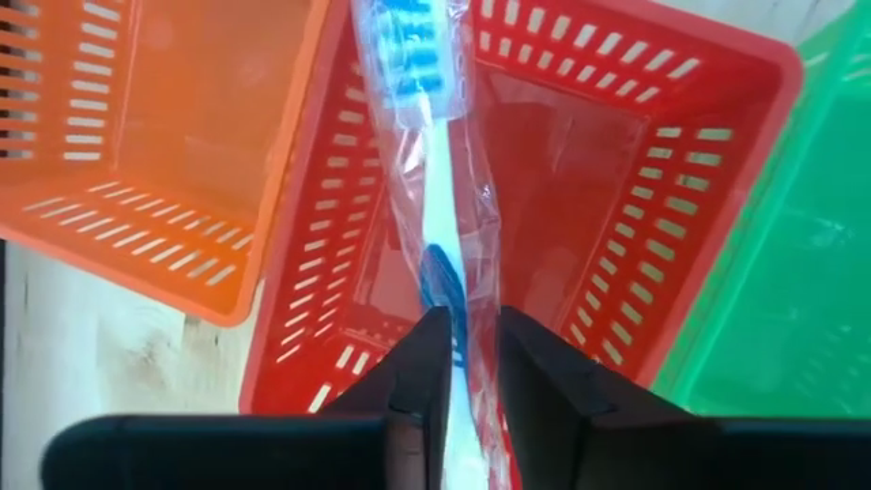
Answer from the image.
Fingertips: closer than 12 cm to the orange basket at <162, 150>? No
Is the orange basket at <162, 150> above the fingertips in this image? Yes
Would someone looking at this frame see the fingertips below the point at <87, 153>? Yes
